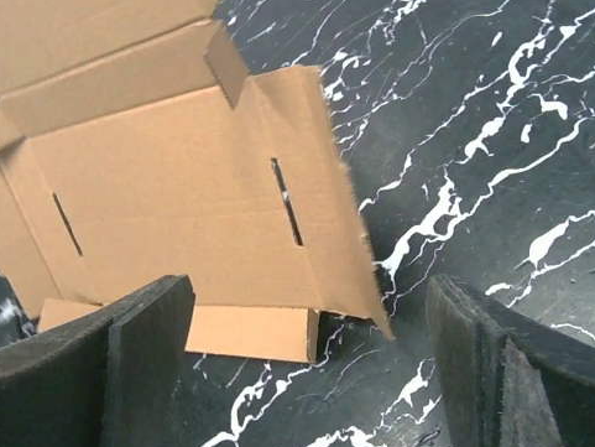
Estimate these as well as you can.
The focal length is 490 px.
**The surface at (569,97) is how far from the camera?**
25.6 cm.

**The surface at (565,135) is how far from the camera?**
25.0 cm.

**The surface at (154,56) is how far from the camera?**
24.0 cm.

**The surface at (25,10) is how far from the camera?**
25.7 cm.

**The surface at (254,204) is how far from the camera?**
25.6 cm.

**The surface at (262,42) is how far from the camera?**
39.3 cm.

